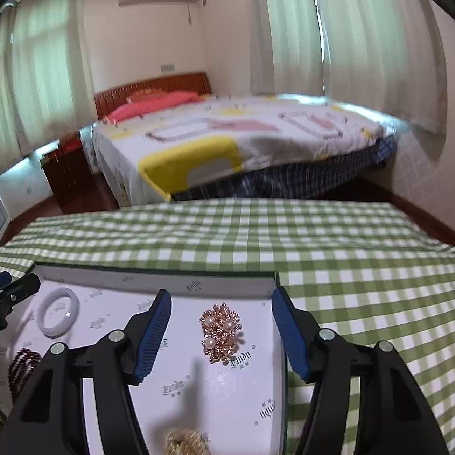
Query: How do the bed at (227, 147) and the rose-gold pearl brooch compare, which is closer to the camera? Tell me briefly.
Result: Looks like the rose-gold pearl brooch.
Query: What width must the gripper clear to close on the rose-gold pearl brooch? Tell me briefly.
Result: 1.2 inches, roughly.
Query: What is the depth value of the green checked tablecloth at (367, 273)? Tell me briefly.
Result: It's about 7.8 inches away.
